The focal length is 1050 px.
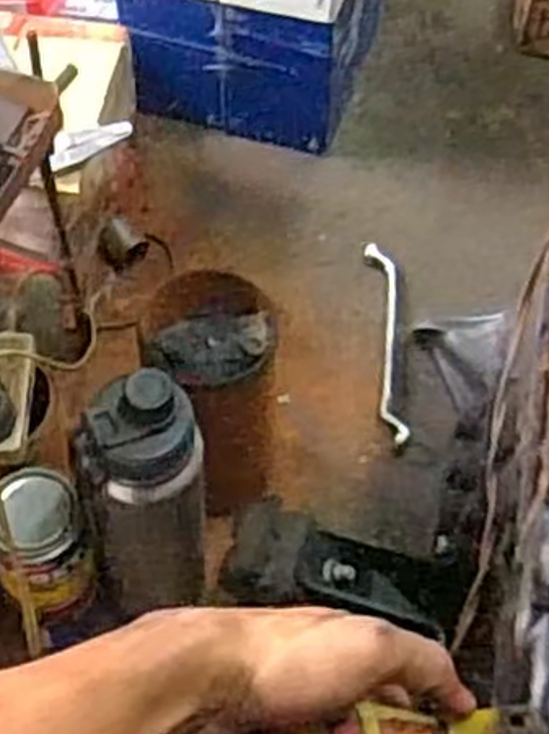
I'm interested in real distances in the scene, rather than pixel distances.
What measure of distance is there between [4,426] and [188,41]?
528 mm

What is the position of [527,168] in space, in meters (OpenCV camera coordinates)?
(0.266, -0.212, 1.144)

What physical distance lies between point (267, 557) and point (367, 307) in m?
0.326

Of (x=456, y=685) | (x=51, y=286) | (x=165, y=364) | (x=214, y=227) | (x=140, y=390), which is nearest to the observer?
(x=456, y=685)

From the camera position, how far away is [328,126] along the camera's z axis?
1.119 m

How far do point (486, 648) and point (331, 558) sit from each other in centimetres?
11.4

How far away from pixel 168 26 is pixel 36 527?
0.571 meters

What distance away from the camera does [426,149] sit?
1165 mm

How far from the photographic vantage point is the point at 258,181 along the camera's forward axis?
3.687 ft

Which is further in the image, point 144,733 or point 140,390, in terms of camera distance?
point 140,390

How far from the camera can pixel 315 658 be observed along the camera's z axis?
1.434 ft

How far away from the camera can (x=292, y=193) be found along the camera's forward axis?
3.678 ft

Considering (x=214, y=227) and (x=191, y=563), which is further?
(x=214, y=227)

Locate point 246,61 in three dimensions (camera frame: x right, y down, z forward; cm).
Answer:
(-2.7, -31.8, 107.4)

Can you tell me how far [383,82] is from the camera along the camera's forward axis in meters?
1.217

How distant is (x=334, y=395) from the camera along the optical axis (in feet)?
3.224

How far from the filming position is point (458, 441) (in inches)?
37.15

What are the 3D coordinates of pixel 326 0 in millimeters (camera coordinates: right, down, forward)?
(51, -348, 981)

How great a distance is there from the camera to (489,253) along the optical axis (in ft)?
3.564

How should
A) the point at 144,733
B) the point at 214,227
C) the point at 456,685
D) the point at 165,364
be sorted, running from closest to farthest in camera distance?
1. the point at 144,733
2. the point at 456,685
3. the point at 165,364
4. the point at 214,227

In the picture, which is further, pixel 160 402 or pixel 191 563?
pixel 191 563

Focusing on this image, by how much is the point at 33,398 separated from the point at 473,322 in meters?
0.403

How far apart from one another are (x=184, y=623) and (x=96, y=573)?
0.370 meters
